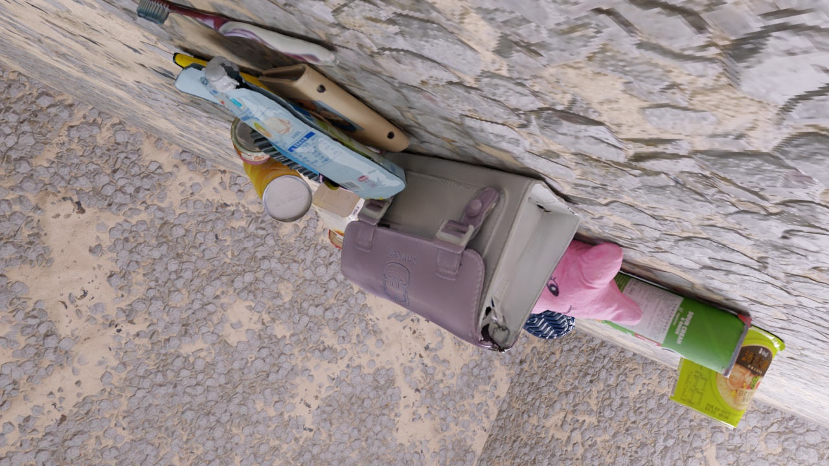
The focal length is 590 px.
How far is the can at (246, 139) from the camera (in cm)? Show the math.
Edge pixels: (234, 119), (263, 163)
True size parallel to the image plane: about 7.0 cm
Size in pixels = sqrt((263 - 234)^2 + (163 - 119)^2) = 53 px
Depth = focal length * true size / size in pixels = 590 * 7.0 / 53 = 77.9 cm
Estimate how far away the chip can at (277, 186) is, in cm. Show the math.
Edge pixels: (267, 160), (298, 220)
True size parallel to the image plane: about 10.1 cm
Size in pixels = sqrt((298 - 267)^2 + (220 - 160)^2) = 68 px
Depth = focal length * true size / size in pixels = 590 * 10.1 / 68 = 87.6 cm
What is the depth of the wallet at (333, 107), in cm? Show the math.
Edge pixels: (271, 68), (408, 146)
True size parallel to the image plane: about 13.3 cm
Size in pixels = sqrt((408 - 271)^2 + (146 - 68)^2) = 158 px
Depth = focal length * true size / size in pixels = 590 * 13.3 / 158 = 49.7 cm
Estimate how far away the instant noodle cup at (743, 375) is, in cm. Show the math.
Edge pixels: (754, 326), (701, 413)
True size parallel to the image plane: about 12.9 cm
Size in pixels = sqrt((754 - 701)^2 + (413 - 326)^2) = 102 px
Depth = focal length * true size / size in pixels = 590 * 12.9 / 102 = 74.6 cm
